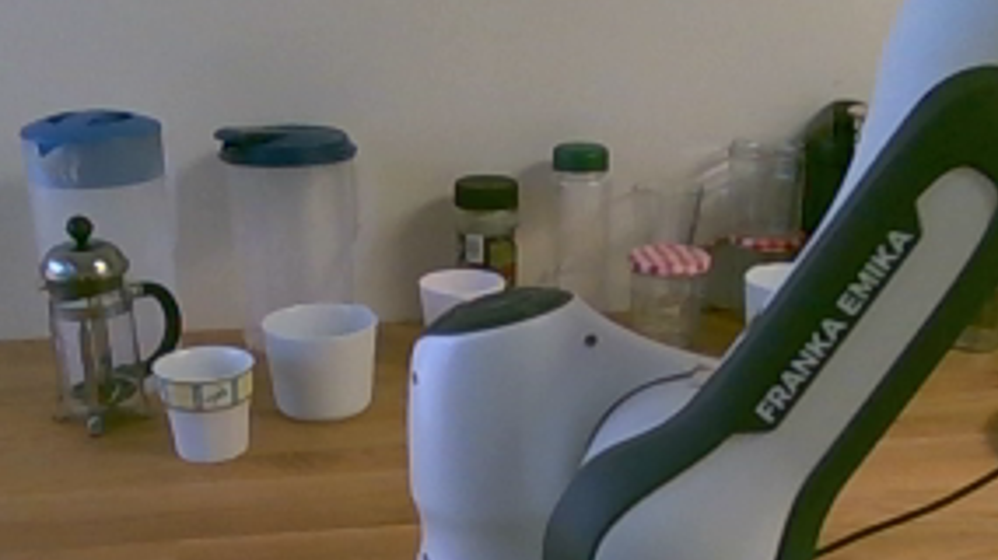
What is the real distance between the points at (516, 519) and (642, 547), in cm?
11.1
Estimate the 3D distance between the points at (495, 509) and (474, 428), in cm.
3.7
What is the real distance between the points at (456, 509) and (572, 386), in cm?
7.4
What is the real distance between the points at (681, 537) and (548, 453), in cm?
11.3
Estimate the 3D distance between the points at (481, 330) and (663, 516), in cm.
13.2
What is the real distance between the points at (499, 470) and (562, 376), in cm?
4.9
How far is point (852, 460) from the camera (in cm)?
49.6
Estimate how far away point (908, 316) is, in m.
0.481
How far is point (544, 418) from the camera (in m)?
0.595
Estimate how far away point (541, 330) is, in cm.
58.8
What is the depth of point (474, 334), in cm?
58.7
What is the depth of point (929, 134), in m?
0.470
